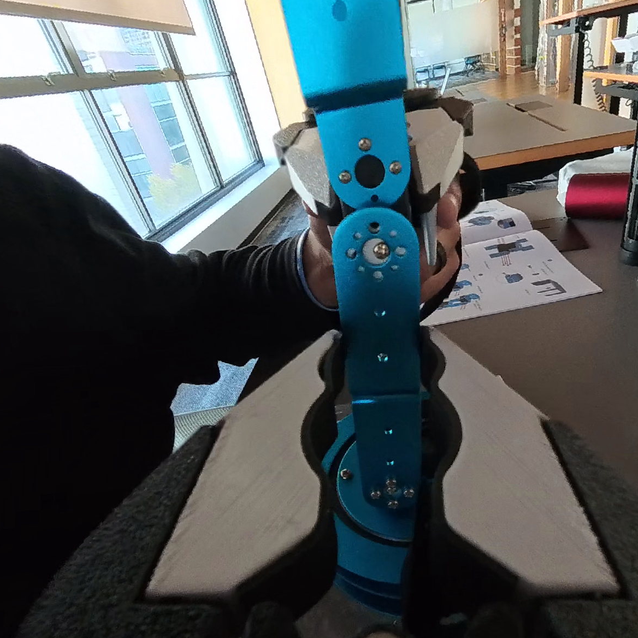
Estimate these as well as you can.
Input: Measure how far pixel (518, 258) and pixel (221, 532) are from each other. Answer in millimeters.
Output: Looks like 572 mm.
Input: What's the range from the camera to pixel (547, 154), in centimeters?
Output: Close to 109.7 cm.
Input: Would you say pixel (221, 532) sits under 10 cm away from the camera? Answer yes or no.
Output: Yes
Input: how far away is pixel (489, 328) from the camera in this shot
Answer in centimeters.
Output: Depth: 43.3 cm.
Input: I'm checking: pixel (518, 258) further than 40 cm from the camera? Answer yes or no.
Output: Yes
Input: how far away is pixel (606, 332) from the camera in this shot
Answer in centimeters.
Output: Approximately 37.4 cm.
